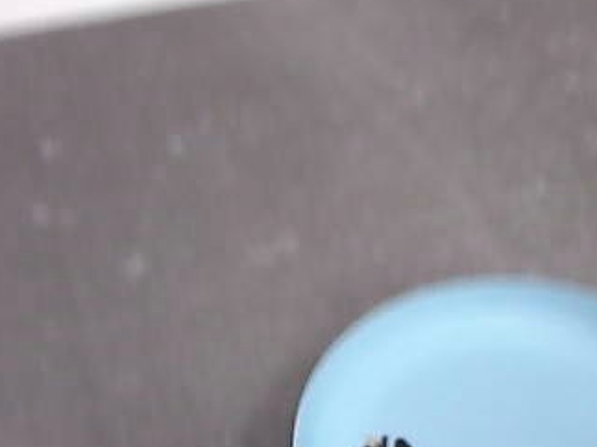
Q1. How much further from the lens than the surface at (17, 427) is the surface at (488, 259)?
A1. 7.9cm

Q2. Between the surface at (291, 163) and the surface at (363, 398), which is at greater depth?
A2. The surface at (291, 163)

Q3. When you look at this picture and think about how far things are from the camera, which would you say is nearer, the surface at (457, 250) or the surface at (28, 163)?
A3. The surface at (457, 250)

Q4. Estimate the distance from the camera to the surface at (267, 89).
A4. 64.7cm

